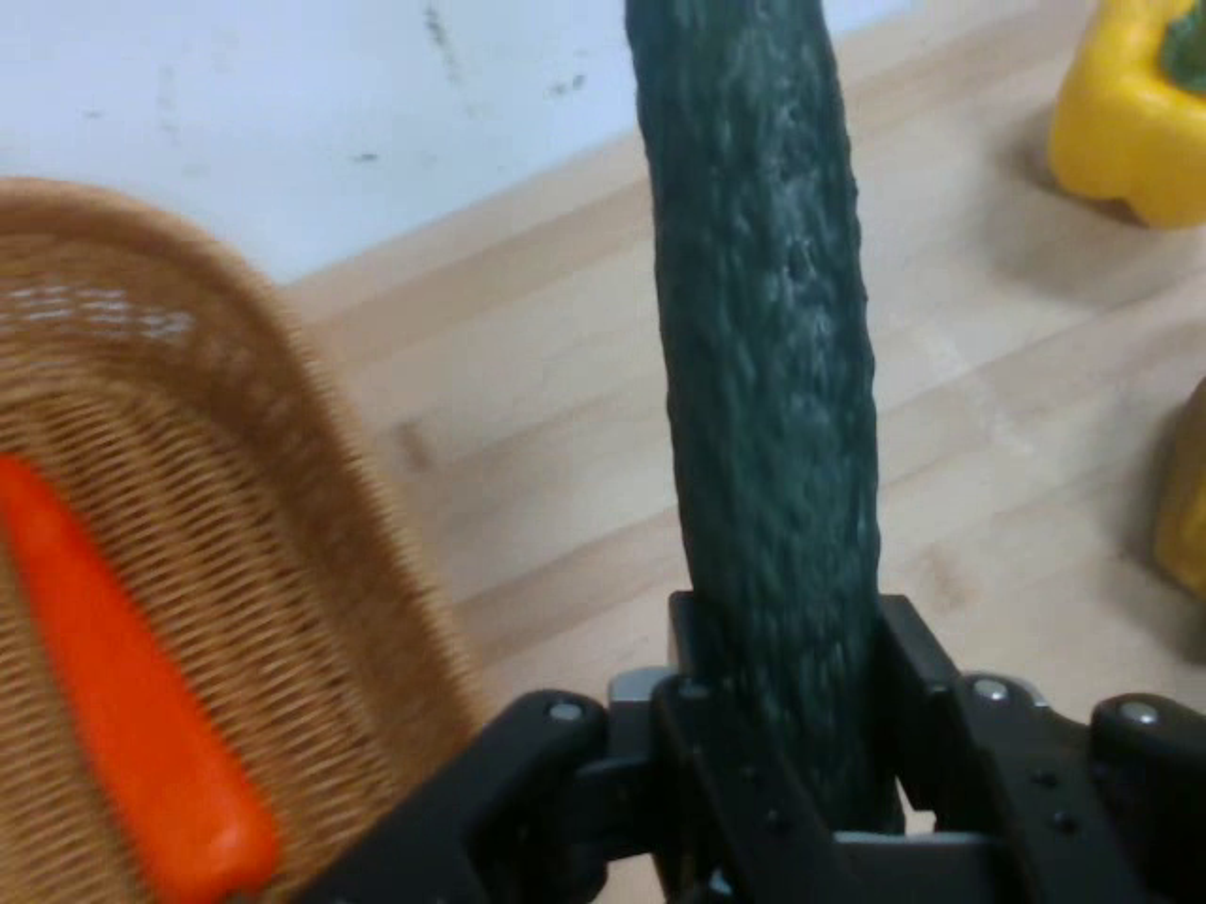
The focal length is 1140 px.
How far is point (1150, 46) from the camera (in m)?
0.35
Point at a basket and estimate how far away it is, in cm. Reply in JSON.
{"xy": [164, 394], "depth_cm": 40.6}
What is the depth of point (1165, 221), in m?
0.39
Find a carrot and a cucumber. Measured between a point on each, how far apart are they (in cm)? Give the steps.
Carrot: at (195, 818), depth ≈ 33.5 cm
Cucumber: at (739, 95), depth ≈ 15.1 cm
Offset in the image plane ≈ 20.6 cm
Depth offset = 33.5 - 15.1 = 18.4 cm
Straight-line distance = √(offset in the image plane² + depth offset²) = √(20.6² + 18.4²) = 27.6 cm
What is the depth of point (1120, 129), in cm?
35.8
